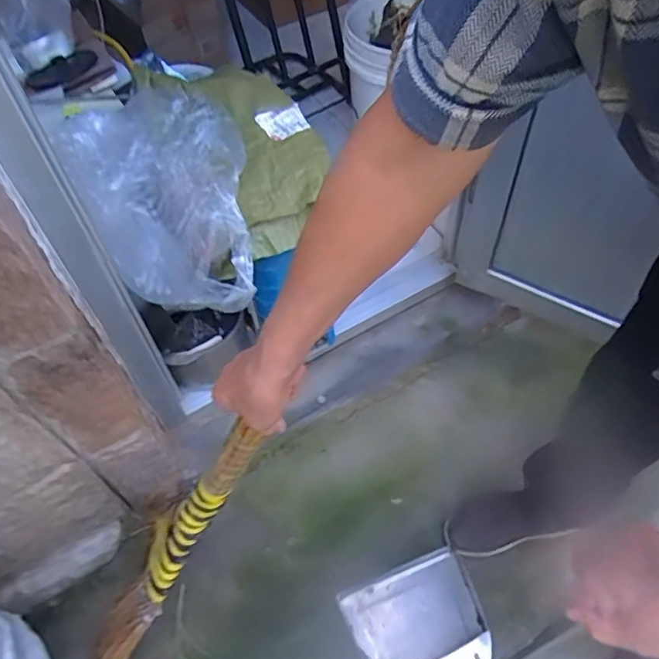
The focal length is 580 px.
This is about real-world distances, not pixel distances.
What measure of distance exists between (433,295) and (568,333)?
31.9 centimetres

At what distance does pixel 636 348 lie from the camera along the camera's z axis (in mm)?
1065

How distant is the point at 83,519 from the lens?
1.07 m

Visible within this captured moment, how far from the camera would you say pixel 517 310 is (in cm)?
135.2

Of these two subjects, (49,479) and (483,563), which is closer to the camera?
(49,479)

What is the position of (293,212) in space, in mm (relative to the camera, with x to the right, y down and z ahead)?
(-55, -178, 876)

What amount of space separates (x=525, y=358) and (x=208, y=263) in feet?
2.60

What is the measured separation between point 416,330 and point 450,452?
27.8 centimetres

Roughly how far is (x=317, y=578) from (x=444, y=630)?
0.833 ft

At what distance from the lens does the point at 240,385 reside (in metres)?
0.56

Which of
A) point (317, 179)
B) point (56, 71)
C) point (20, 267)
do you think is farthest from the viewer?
point (56, 71)

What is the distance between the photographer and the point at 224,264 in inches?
34.20

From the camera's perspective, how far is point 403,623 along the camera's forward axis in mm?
1032

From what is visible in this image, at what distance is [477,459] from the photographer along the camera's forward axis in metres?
1.23

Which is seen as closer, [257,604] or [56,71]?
[257,604]

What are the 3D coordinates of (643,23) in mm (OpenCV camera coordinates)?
(138, -134, 251)

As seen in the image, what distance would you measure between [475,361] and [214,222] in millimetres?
733

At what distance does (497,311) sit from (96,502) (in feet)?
3.09

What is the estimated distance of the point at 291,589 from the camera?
112.5cm

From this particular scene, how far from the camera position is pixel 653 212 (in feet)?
3.30

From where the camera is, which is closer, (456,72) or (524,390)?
(456,72)

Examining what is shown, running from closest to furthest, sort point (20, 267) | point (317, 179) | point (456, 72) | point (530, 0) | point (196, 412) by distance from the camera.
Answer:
point (530, 0) → point (456, 72) → point (20, 267) → point (317, 179) → point (196, 412)

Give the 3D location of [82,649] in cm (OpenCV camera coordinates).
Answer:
(-45.7, 59.0, 108.2)
